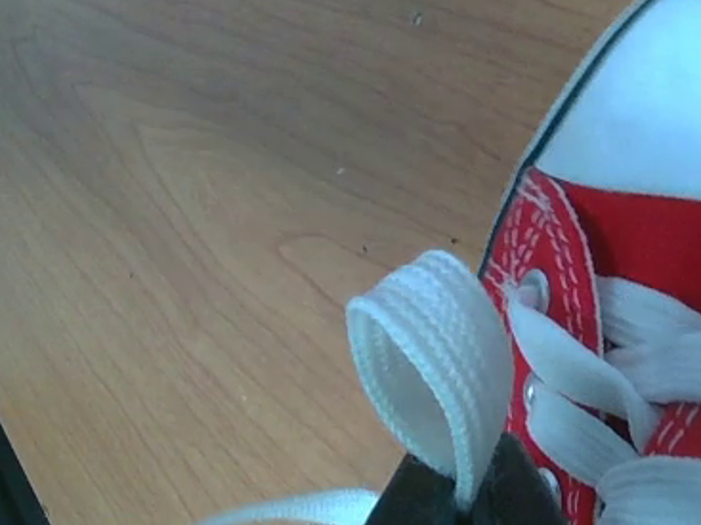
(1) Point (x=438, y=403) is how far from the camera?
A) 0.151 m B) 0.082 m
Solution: B)
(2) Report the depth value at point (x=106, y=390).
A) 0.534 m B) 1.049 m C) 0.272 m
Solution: C)
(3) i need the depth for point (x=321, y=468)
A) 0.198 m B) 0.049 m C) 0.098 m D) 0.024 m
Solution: A)
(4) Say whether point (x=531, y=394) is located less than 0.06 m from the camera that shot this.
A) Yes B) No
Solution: B)
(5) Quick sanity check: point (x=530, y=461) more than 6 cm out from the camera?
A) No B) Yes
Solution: B)
